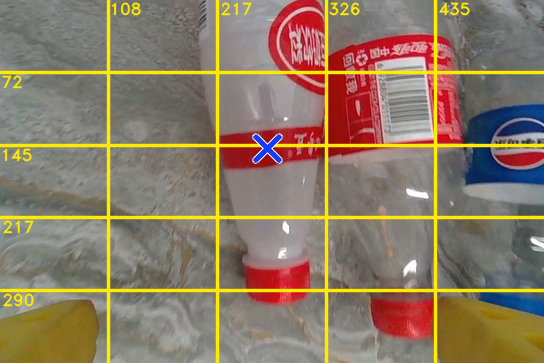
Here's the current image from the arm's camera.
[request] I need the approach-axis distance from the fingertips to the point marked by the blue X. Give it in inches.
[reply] 2
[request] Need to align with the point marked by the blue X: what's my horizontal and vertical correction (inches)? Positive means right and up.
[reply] +0, +1
